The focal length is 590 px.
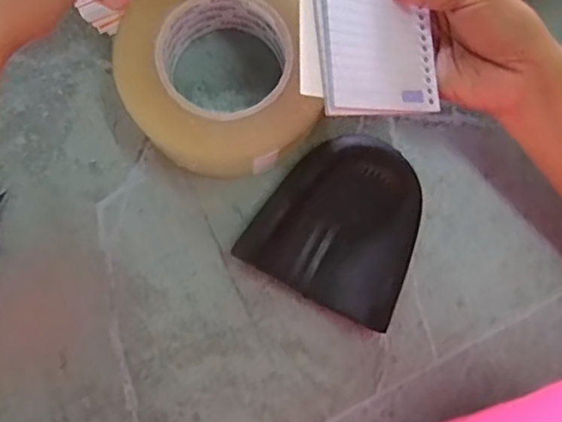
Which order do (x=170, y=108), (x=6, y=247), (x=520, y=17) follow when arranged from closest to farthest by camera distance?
(x=520, y=17) → (x=170, y=108) → (x=6, y=247)

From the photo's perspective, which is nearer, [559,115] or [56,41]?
[559,115]

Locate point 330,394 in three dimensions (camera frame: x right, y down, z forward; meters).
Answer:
(0.030, 0.110, 0.377)

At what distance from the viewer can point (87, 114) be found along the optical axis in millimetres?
389

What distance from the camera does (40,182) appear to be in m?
0.382

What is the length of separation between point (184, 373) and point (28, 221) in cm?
13.7

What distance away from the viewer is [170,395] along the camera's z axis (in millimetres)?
372

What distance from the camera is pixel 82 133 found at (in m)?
0.387

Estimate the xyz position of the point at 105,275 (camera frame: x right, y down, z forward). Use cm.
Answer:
(-10.9, 3.9, 37.5)

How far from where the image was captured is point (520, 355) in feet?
1.249

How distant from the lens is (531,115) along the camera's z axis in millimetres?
330

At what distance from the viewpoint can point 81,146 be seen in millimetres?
386

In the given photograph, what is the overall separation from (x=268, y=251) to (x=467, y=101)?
0.473ft

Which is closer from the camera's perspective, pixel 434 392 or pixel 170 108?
pixel 170 108

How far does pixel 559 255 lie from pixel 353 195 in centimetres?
14.1

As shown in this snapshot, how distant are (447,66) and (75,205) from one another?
0.246 meters

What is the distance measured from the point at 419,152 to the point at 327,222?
0.267 ft

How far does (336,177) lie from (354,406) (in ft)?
0.456

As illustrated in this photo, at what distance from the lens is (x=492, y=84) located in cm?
32.7

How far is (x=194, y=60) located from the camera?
396mm

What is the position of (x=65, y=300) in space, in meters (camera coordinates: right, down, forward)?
(-0.133, 0.053, 0.373)

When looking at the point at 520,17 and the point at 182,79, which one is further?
the point at 182,79

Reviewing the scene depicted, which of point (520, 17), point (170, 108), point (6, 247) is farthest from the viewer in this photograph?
point (6, 247)
